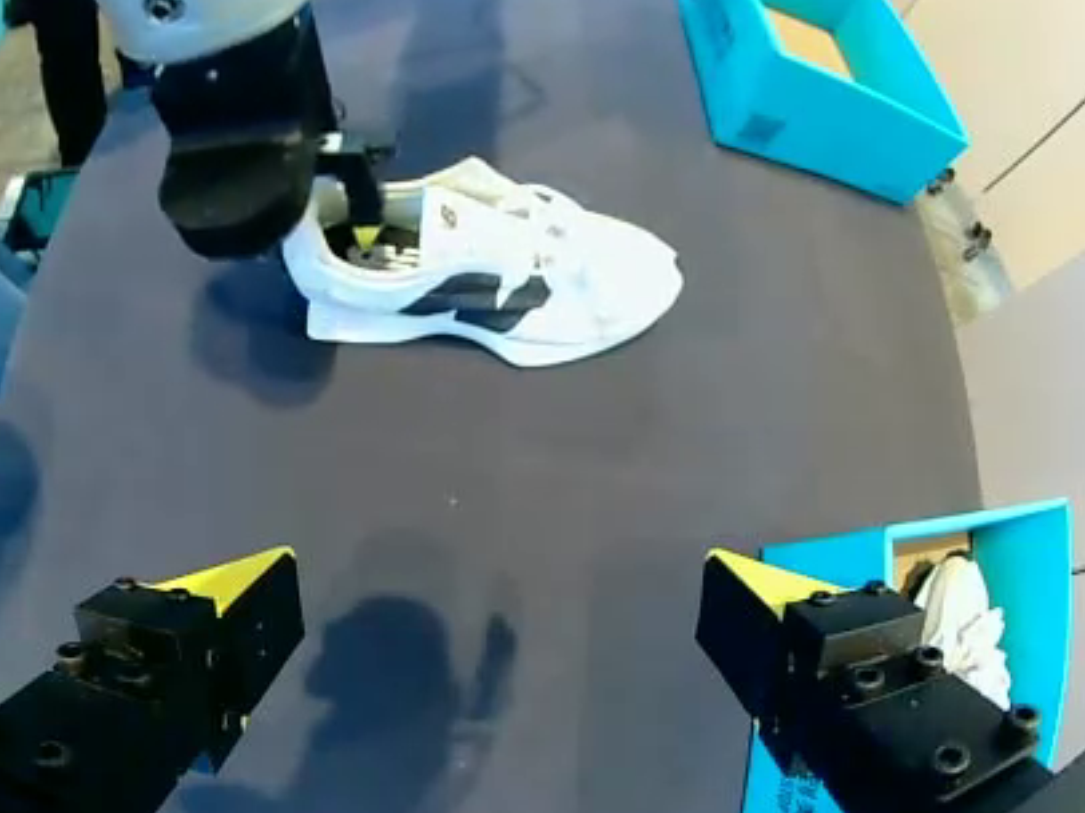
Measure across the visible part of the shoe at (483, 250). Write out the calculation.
True size ≈ 12.0 cm
Edge pixels: (473, 338), (494, 171)
Size in pixels = √((494 − 473)² + (338 − 171)²) = 168 px
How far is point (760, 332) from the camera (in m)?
0.467
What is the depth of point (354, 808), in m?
0.286
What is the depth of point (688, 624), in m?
0.368
